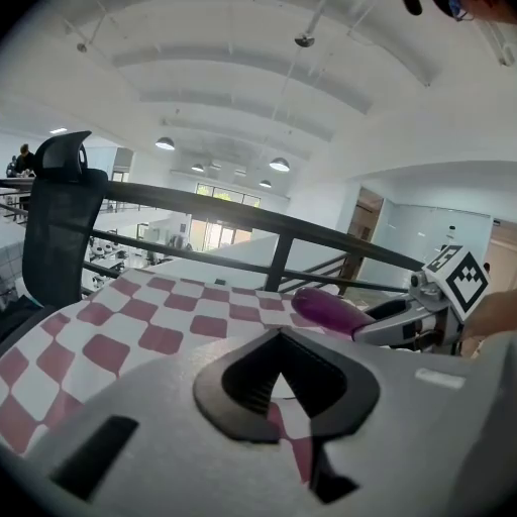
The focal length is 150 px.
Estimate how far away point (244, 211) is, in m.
0.535
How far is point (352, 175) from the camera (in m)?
2.576
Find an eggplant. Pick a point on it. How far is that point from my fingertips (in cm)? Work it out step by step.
Where the fingertips would meet: at (285, 327), depth ≈ 11.0 cm
Eggplant: at (330, 310), depth ≈ 18.5 cm
Forward = object depth - fingertip depth = 18.5 - 11.0 = 7.5 cm
Right of the fingertips ≈ 6.4 cm
Down from the fingertips ≈ 1.5 cm
Distance = √(forward² + right² + down²) = √(7.5² + 6.4² + 1.5²) = 10.0 cm
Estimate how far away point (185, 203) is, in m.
0.483
